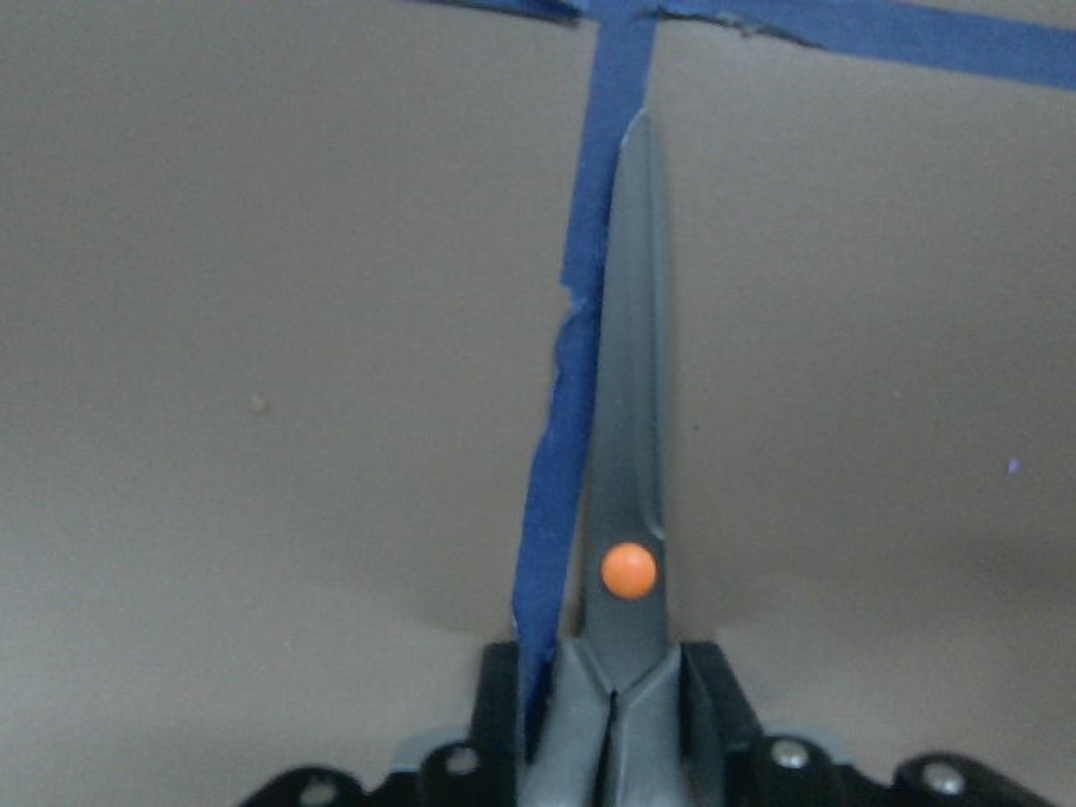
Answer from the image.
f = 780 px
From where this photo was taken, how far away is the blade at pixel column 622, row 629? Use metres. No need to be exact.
0.14

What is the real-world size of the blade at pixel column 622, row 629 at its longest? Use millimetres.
99

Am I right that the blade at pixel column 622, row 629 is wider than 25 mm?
No

